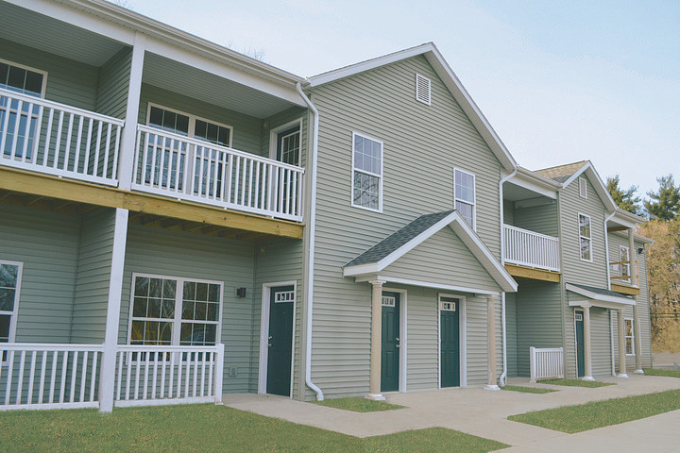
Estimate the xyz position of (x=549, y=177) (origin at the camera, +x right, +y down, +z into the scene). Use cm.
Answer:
(722, -168, 1947)

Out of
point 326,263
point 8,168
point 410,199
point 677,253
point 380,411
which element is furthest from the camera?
point 677,253

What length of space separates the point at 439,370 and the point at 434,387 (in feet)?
1.37

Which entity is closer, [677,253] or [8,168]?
[8,168]

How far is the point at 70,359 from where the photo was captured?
957cm

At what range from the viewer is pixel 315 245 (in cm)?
1122

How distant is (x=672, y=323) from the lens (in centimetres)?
3519

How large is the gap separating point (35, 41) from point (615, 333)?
66.9ft

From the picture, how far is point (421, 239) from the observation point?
12.0m

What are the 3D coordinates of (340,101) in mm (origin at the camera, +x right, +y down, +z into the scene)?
(10, -2682, 12086)

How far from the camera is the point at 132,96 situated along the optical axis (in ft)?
29.9

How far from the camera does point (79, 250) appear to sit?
10008 millimetres

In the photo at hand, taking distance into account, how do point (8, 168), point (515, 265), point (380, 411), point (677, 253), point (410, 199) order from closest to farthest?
point (8, 168) < point (380, 411) < point (410, 199) < point (515, 265) < point (677, 253)

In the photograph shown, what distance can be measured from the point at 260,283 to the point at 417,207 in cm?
427

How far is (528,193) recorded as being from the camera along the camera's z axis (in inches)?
727

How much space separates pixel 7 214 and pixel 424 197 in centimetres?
883

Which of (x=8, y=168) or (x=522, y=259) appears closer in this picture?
(x=8, y=168)

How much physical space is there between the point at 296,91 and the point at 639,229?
3668cm

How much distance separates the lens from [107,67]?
34.0 feet

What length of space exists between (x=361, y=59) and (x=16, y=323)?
843 centimetres

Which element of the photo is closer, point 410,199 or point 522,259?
point 410,199

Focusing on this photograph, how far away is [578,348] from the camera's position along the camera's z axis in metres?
18.4

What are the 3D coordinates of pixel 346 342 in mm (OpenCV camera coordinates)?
(124, 2337, 11391)
